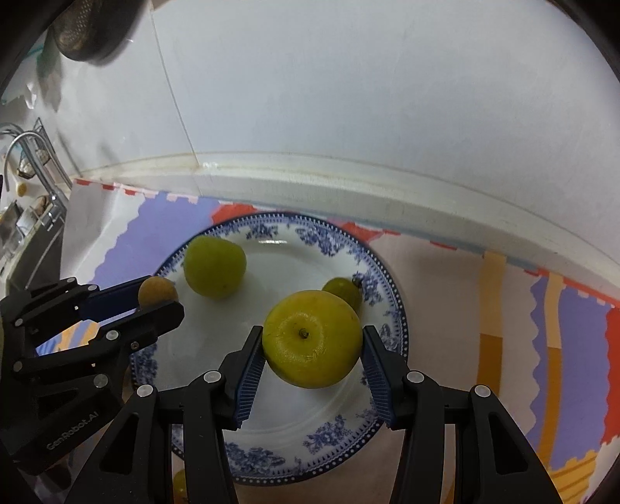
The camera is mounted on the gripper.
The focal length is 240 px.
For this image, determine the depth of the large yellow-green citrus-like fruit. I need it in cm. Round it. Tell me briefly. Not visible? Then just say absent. Approximately 9 cm.
